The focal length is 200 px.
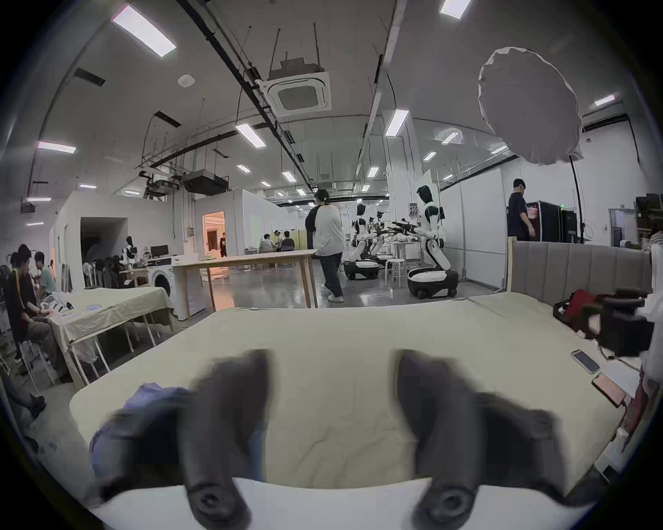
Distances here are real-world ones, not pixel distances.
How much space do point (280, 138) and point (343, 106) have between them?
2277 mm

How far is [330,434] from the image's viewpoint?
30.4 centimetres

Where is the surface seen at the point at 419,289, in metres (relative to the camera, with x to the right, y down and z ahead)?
(1.149, 0.313, 2.421)

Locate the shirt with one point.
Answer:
(149,395)

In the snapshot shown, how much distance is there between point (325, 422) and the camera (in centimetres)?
34.1

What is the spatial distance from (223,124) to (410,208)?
5.989 metres

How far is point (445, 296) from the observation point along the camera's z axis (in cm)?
233.5

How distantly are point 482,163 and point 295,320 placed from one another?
30.657ft

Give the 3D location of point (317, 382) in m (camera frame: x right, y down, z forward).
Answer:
(-0.040, 0.327, 0.486)

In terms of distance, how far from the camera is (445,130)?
5.333 meters

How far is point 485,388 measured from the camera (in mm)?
336

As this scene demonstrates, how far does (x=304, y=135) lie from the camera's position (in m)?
6.184

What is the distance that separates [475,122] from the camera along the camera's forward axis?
14.458ft

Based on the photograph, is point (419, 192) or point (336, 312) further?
point (419, 192)

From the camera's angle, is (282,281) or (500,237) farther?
(282,281)

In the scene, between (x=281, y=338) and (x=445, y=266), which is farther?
(x=445, y=266)

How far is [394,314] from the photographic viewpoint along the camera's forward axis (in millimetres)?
958

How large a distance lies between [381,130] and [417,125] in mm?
1360
